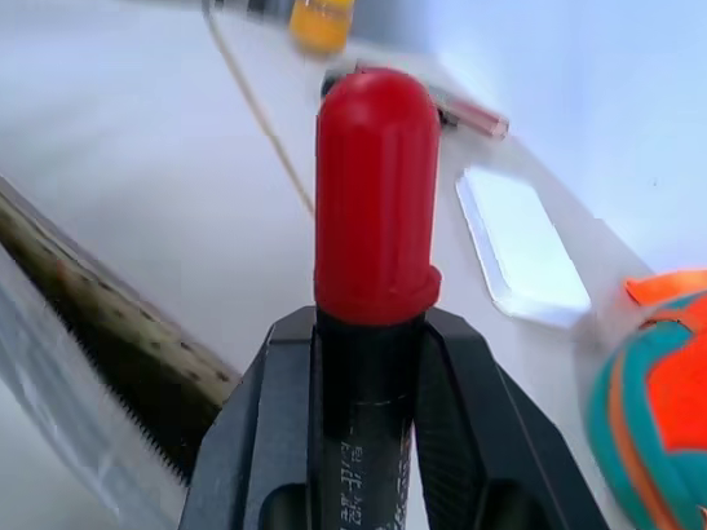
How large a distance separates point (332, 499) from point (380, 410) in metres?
0.023

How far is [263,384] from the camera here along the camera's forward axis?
6.9cm

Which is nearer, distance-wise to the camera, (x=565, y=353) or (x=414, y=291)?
(x=414, y=291)

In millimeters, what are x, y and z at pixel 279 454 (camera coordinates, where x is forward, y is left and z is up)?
(60, 9, -23)

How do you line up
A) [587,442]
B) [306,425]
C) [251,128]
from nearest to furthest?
1. [306,425]
2. [587,442]
3. [251,128]

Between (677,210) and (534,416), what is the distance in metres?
0.552

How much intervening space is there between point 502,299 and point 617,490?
14.3 cm

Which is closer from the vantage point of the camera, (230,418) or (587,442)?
(230,418)

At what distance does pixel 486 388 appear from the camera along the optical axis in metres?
0.069

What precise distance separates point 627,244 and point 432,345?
54.8 cm

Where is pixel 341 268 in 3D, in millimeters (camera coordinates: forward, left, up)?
(77, 2, 0)

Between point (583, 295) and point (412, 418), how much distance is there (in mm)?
332

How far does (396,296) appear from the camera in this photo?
0.255 feet

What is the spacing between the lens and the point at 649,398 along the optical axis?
293mm

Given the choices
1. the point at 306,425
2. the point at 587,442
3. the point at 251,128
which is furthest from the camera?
the point at 251,128

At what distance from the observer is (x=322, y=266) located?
0.259 ft

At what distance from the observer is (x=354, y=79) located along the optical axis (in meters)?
0.072

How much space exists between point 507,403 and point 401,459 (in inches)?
1.37

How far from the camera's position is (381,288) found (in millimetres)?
77

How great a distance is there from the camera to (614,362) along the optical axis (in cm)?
33.3

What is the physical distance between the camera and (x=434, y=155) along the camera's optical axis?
2.99 inches

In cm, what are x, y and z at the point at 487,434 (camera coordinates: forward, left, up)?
(6.3, -1.7, -2.1)

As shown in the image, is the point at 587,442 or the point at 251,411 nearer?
the point at 251,411
